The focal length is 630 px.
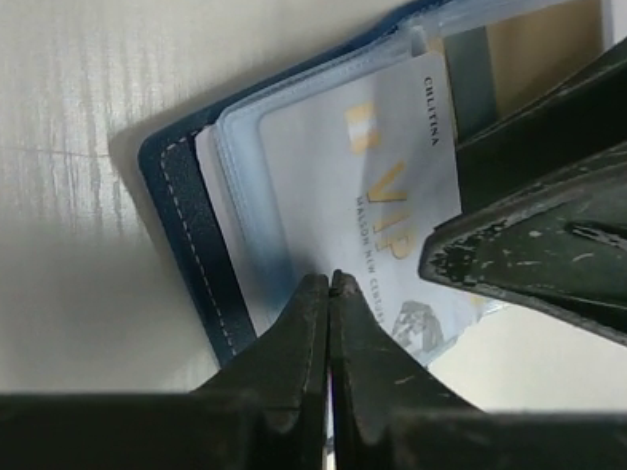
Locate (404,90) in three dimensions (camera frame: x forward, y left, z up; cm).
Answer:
(15.4, -2.3, 3.6)

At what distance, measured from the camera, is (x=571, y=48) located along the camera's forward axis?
0.193 m

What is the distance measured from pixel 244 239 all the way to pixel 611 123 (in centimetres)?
9.9

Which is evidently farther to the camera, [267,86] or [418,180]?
[418,180]

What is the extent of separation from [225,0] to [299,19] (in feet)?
0.067

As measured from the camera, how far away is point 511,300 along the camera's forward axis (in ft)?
0.485

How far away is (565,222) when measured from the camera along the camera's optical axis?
13.5cm

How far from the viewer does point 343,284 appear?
0.447ft

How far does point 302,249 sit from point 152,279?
0.116 ft

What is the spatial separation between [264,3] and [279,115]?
0.027 m

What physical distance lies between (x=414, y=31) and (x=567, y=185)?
0.057 metres

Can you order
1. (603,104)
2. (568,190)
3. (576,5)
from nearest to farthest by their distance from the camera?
(568,190) → (603,104) → (576,5)

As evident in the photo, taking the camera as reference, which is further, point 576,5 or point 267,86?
point 576,5

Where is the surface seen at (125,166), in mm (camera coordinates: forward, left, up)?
(126, 38, 14)

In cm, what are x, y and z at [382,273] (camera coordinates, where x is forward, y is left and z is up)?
(16.5, -1.8, -1.0)

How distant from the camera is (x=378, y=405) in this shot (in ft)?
0.246

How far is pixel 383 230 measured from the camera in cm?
16.1

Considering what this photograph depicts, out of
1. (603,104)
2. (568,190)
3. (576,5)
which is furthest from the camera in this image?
(576,5)

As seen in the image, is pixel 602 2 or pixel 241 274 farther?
pixel 602 2

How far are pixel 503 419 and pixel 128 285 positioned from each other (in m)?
0.110

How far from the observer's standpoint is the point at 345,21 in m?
0.155

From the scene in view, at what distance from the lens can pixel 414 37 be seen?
156 mm

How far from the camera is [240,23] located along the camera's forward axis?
5.38 inches
